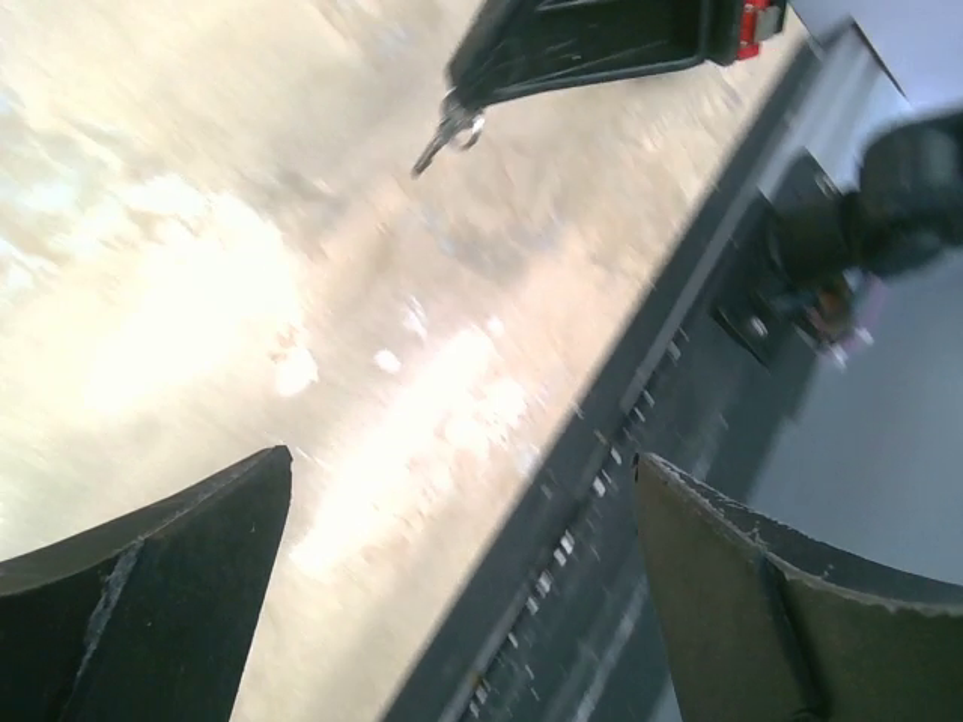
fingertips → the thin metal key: 116 millimetres.
